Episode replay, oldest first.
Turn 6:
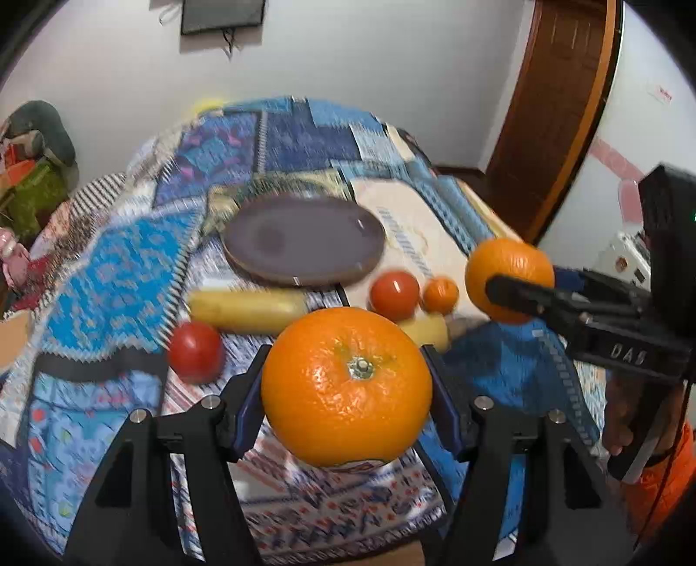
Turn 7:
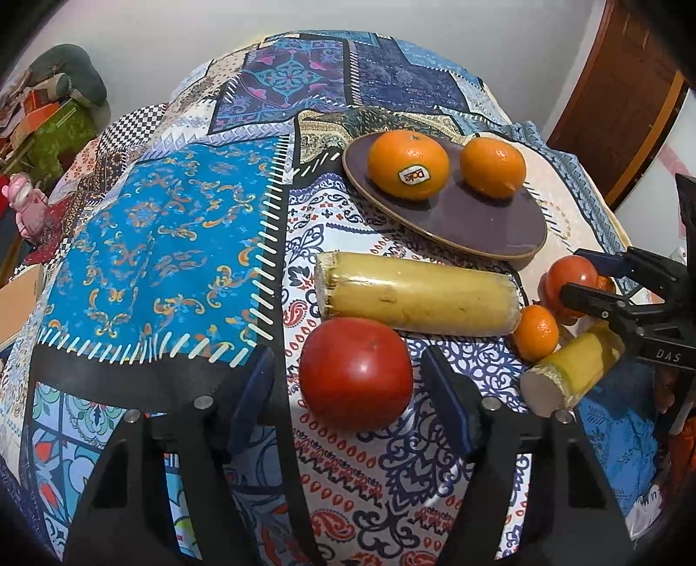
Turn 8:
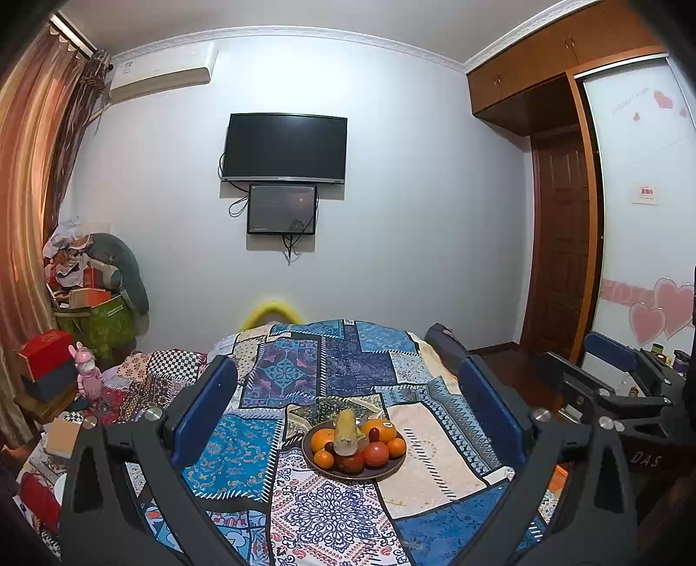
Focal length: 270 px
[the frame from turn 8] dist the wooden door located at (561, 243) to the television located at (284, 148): 215.3cm.
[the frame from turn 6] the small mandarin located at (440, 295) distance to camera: 24.5cm.
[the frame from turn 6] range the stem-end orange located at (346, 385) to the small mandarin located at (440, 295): 19.4cm.
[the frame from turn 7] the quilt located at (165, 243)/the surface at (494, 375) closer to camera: The surface at (494, 375).
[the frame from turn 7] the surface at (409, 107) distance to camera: 35.5cm.
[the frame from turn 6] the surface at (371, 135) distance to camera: 58.4cm.
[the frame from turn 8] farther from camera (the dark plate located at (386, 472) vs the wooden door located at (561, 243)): The wooden door.
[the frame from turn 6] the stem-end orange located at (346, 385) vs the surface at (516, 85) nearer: The stem-end orange located at (346, 385).
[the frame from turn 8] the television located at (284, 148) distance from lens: 138.3cm.
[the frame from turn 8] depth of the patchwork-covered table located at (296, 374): 70.5cm.
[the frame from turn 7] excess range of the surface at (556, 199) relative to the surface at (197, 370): 13.2cm.
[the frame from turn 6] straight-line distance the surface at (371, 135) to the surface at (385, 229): 37.0cm.
